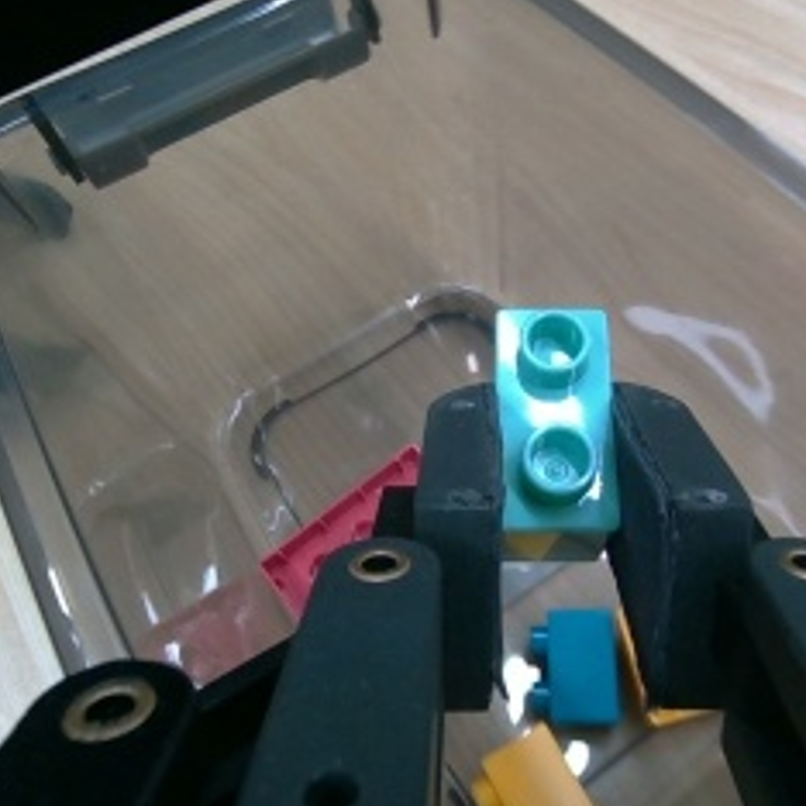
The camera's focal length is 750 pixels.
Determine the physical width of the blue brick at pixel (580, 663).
0.022 meters
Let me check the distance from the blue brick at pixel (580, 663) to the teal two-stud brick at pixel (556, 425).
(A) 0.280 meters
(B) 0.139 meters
(B)
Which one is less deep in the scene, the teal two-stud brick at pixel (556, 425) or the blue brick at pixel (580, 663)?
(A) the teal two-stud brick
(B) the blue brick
(A)
